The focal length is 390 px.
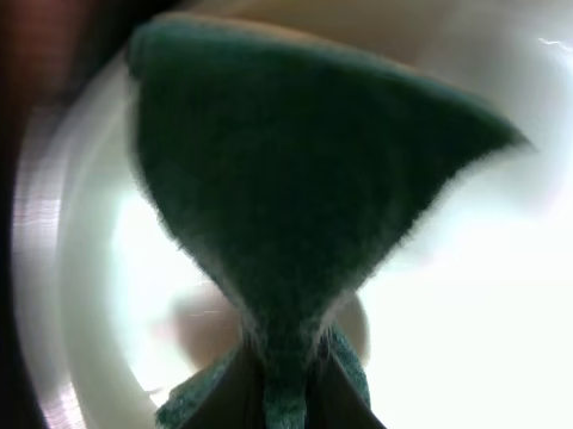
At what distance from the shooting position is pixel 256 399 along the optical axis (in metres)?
0.067

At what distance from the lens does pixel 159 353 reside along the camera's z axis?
0.376 ft

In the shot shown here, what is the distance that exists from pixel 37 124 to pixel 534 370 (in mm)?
169

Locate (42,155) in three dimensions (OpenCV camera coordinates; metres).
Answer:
(-0.063, -0.015, 0.098)

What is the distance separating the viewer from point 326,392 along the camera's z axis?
64 millimetres

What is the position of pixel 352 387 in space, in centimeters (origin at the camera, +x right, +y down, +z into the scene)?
(1.1, 3.0, 6.6)

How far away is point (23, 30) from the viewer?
0.090 metres

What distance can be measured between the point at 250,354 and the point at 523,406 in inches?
4.58

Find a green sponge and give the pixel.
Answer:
(305, 204)

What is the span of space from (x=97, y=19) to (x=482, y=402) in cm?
16.6

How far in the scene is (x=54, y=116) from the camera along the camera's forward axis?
0.315ft

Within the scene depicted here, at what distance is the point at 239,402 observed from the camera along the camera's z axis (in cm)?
6.1

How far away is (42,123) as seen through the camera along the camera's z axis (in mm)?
96

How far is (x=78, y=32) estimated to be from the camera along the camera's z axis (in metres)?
0.091

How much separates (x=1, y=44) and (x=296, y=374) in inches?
3.98
